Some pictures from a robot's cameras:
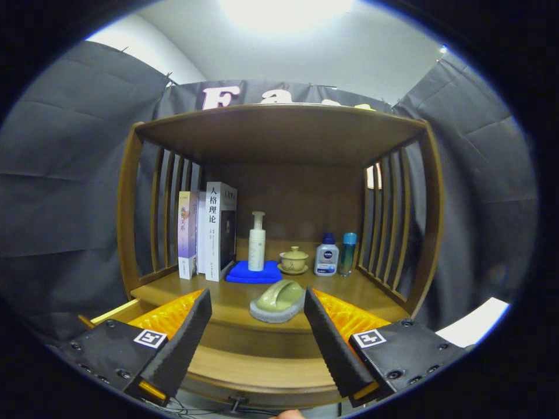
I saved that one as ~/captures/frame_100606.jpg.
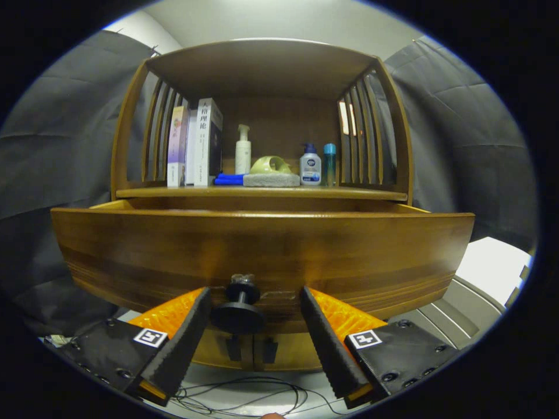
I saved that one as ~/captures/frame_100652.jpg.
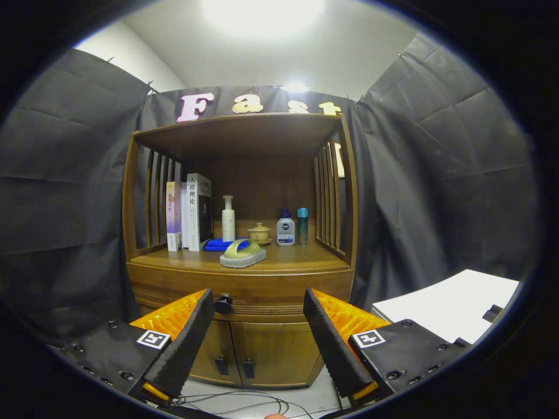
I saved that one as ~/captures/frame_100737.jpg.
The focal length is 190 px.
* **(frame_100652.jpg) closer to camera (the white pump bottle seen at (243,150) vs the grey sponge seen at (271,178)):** the grey sponge
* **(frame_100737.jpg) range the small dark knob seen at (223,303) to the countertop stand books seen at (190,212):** 0.33 metres
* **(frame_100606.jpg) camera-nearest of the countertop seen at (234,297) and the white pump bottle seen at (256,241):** the countertop
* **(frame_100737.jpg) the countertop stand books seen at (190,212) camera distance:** 0.53 metres
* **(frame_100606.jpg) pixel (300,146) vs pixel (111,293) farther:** pixel (111,293)
